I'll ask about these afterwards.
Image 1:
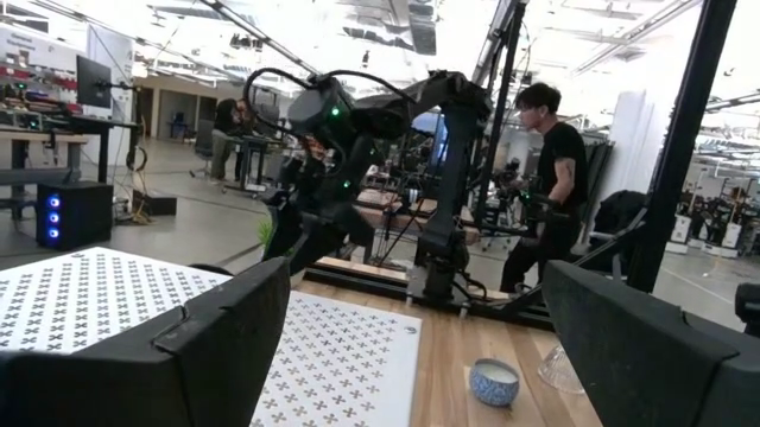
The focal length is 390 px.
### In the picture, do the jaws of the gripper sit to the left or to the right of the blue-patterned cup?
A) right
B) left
B) left

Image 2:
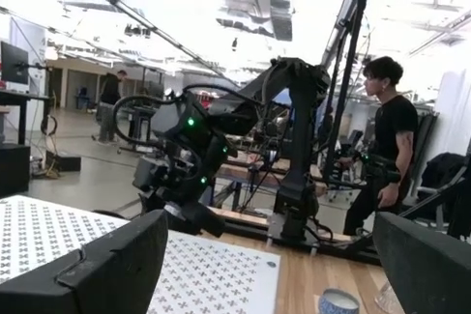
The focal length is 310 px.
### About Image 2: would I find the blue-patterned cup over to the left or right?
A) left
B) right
B) right

